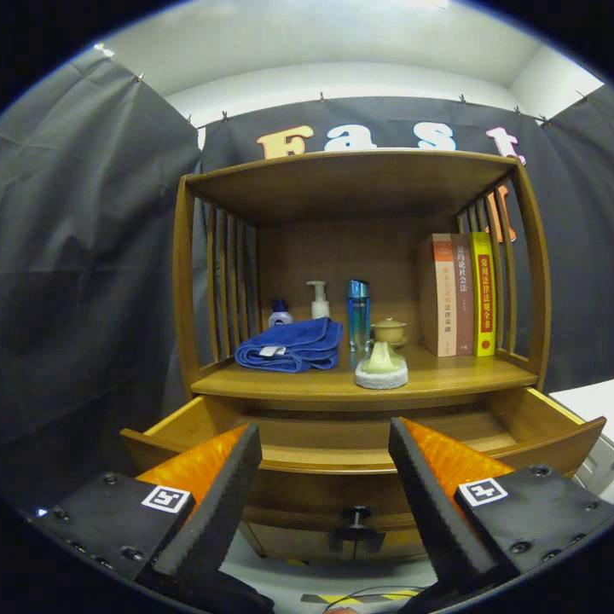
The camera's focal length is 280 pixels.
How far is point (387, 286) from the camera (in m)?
0.725
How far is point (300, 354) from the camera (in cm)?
49.3
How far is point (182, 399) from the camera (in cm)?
102.0
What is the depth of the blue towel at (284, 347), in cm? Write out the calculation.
Physical span ≈ 20.0 cm
Edges: (236, 353), (339, 341)
Span in the image = √((339 − 236)² + (353 − 341)²) = 104 px
Distance = focal length × physical span ÷ span in the image = 280 × 20.0 ÷ 104 = 53.8 cm
